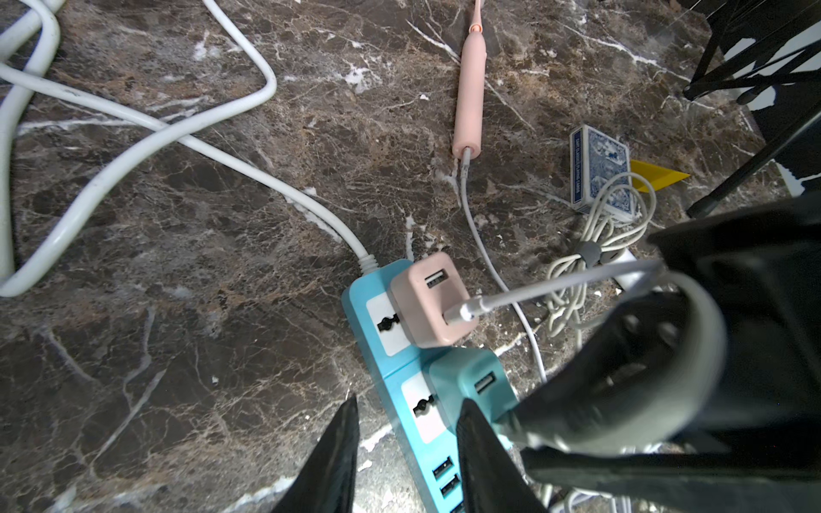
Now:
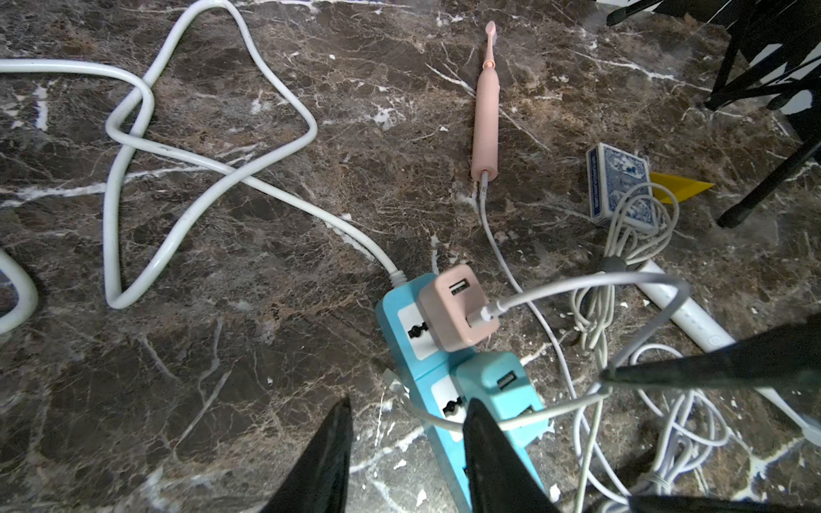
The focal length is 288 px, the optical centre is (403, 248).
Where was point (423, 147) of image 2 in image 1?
[401, 116]
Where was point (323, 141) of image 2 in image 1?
[284, 101]
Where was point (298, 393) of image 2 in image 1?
[249, 392]
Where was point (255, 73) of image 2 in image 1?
[199, 9]
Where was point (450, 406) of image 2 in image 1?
[421, 405]
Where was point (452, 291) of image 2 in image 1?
[428, 283]
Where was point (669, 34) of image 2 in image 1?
[655, 17]
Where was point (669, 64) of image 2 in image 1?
[653, 48]
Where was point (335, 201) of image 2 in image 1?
[297, 172]
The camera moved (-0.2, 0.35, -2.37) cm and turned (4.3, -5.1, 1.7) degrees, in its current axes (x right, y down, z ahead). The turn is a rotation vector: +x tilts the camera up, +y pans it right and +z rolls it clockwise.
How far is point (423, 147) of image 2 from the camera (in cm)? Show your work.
Same point in image 1: (401, 116)
Lens distortion: small, but non-square pixels can throw off triangulation
Depth by eye ≈ 28.8 cm
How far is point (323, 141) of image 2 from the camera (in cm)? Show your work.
Same point in image 1: (284, 101)
Lens distortion: small, but non-square pixels can throw off triangulation
Depth by eye ≈ 26.4 cm
